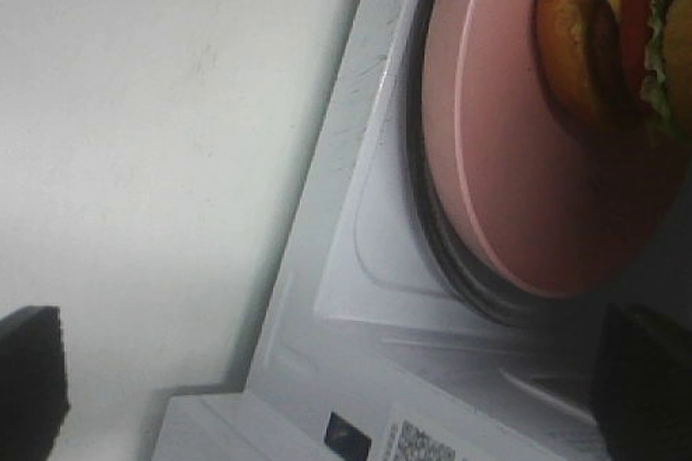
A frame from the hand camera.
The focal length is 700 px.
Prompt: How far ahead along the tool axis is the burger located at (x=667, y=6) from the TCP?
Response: 169 millimeters.

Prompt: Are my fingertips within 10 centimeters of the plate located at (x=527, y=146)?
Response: No.

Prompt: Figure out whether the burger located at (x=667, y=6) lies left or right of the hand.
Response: Right.

